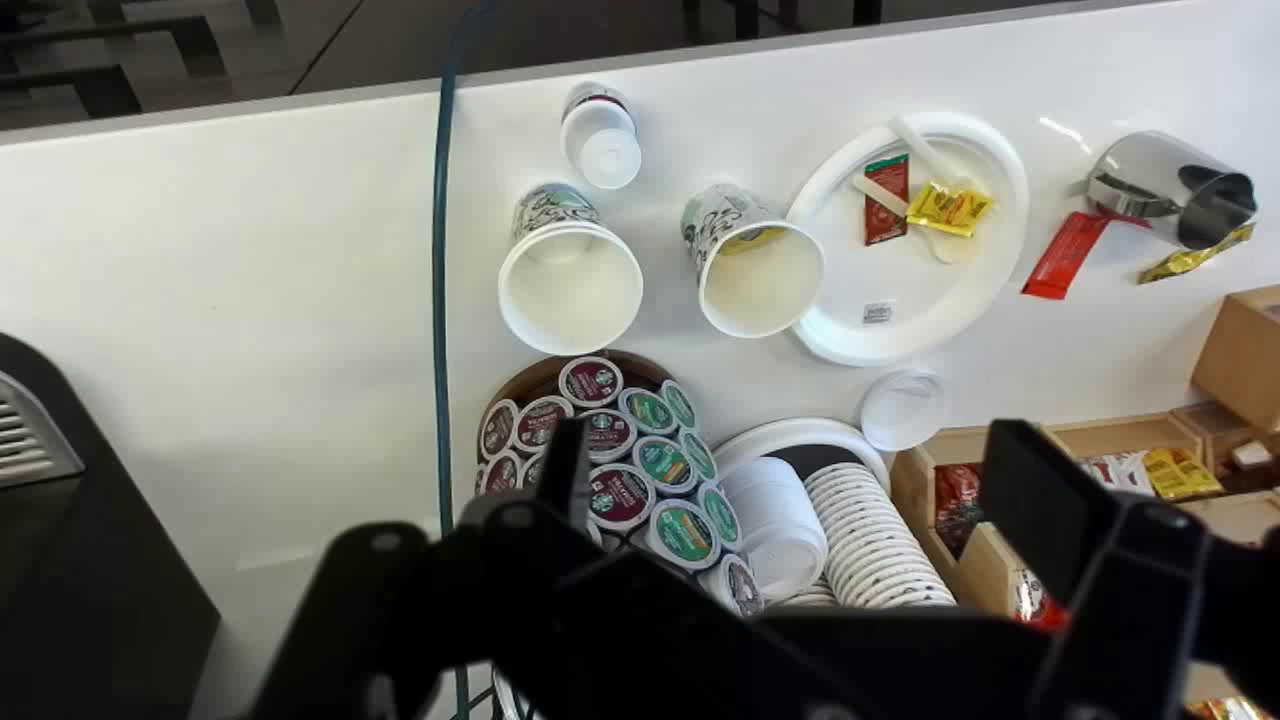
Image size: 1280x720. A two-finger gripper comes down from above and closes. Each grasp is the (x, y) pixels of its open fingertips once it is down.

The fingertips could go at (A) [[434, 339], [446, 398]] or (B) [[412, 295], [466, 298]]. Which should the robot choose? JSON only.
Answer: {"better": "B", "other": "too_narrow"}

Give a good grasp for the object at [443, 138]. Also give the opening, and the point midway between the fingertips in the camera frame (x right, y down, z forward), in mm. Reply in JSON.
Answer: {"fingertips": [[419, 292], [459, 293]], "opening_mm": 27, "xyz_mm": [-144, -49, 515]}

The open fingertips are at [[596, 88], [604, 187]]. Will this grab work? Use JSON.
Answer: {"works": false, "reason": "blocked"}

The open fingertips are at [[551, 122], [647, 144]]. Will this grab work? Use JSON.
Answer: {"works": true}

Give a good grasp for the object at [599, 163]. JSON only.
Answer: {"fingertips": [[543, 141], [650, 131]]}

